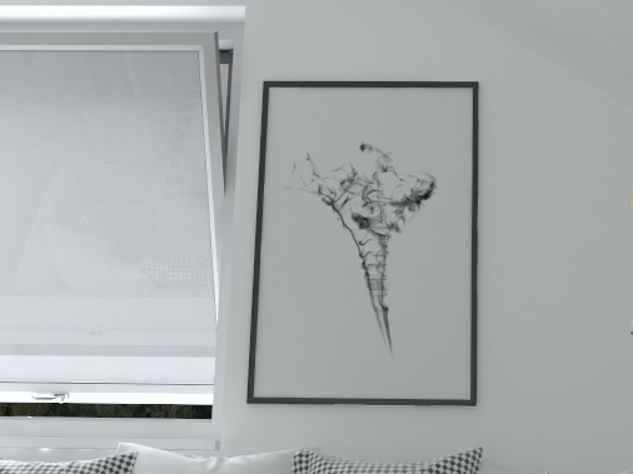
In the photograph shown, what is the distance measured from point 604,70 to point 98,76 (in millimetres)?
1677

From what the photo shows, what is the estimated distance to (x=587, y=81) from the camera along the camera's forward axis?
361 cm

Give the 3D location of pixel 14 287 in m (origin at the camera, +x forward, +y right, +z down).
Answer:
(4.09, -1.07, 0.18)

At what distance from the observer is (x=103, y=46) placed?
376cm

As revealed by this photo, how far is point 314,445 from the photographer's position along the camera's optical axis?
348 cm

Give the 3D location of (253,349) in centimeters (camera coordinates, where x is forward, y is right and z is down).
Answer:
(356, -20, 36)

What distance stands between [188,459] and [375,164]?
113 centimetres

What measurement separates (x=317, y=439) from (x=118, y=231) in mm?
1068

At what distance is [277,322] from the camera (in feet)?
11.7

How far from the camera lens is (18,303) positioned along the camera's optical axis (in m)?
4.11

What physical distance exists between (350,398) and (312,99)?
1.00 m

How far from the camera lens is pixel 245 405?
139 inches

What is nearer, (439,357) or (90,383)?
(439,357)

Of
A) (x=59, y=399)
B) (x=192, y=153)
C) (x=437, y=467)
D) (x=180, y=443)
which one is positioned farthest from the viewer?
(x=59, y=399)

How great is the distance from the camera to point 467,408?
3.44 meters

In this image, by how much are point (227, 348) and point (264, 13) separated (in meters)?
1.15

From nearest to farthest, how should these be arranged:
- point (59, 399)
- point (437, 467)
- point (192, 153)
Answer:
1. point (437, 467)
2. point (192, 153)
3. point (59, 399)

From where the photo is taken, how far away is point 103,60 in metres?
3.80

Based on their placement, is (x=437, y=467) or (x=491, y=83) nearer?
(x=437, y=467)

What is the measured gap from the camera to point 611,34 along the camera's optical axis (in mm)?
3184

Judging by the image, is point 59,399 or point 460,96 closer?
point 460,96

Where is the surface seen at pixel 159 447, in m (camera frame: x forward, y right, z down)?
(3.47, -0.48, 0.64)

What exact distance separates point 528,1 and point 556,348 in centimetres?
108
